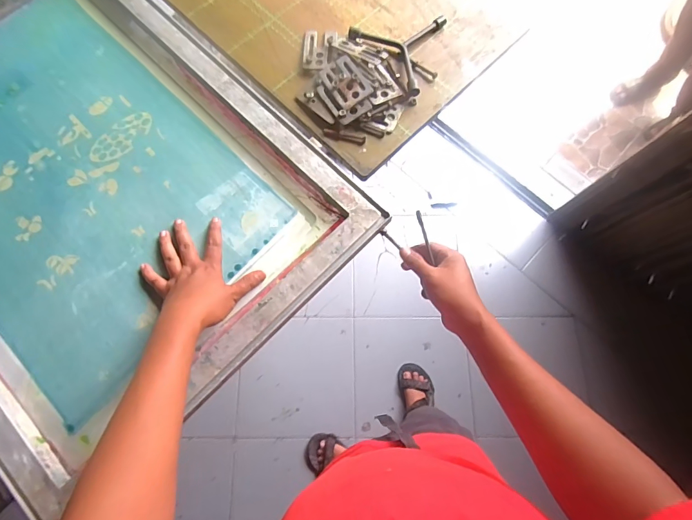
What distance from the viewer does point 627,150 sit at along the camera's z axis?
1626 millimetres

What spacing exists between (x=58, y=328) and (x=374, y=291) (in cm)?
102.9

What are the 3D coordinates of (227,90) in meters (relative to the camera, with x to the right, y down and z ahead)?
(-0.168, -0.242, 0.558)

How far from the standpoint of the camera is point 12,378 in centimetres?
48.0

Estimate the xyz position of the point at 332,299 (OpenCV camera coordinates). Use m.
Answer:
(-0.048, 0.141, 1.416)

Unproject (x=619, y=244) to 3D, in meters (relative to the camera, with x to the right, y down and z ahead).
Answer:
(0.976, -0.056, 1.399)

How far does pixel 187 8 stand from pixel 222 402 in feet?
3.860

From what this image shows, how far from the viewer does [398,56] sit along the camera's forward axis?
60.5 centimetres

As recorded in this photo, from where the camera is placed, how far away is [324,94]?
1.872ft

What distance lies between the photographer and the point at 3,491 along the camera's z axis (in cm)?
43.9

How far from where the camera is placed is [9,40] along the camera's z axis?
608mm

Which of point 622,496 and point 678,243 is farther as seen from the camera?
point 678,243

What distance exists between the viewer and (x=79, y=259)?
0.517 meters

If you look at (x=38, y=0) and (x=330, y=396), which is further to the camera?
(x=330, y=396)

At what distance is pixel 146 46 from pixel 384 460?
2.158 feet

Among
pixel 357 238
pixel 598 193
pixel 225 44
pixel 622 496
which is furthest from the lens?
pixel 598 193

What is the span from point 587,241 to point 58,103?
5.227 feet

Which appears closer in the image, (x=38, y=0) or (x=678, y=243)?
(x=38, y=0)

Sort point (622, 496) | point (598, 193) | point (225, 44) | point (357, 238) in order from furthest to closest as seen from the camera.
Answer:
1. point (598, 193)
2. point (225, 44)
3. point (357, 238)
4. point (622, 496)

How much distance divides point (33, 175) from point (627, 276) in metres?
1.775

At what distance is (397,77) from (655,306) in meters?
1.507

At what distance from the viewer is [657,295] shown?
1.473 metres

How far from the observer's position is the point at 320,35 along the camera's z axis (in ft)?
2.018
